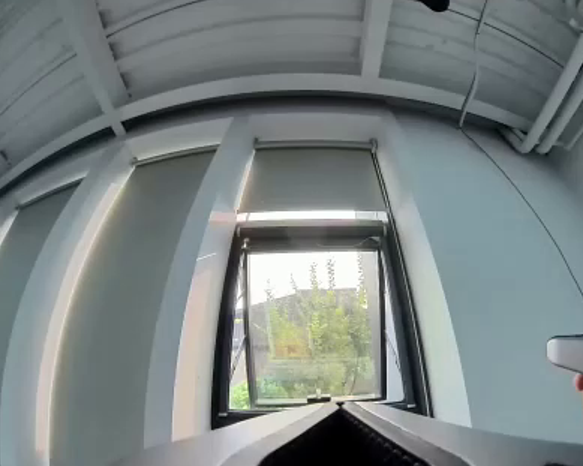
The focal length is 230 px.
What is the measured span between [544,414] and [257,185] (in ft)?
5.073

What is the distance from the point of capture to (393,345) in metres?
0.818

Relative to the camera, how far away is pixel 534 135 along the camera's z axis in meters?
1.031

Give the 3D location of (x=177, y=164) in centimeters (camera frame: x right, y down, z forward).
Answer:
(-74.5, -46.5, 150.4)

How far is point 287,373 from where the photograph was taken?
973 mm

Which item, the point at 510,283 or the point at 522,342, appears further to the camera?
the point at 510,283

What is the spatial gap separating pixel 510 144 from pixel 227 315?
7.069 feet

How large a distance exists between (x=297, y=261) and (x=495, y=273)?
0.869 m

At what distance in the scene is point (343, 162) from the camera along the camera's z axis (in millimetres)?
1357

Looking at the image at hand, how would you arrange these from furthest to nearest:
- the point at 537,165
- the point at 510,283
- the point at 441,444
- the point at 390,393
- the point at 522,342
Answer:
the point at 537,165, the point at 390,393, the point at 510,283, the point at 522,342, the point at 441,444

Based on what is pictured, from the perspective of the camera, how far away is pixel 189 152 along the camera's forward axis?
1.554 meters

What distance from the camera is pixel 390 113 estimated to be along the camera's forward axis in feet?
4.405

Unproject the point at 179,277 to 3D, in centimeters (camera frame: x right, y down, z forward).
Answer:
(-34.5, 12.3, 67.7)

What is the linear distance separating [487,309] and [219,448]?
768 millimetres

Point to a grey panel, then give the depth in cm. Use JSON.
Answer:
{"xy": [312, 182], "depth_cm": 125.1}

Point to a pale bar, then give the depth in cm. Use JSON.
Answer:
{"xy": [315, 218], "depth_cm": 111.4}

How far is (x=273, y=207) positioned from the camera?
3.743 ft

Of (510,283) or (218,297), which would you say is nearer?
(510,283)

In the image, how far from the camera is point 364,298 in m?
1.043
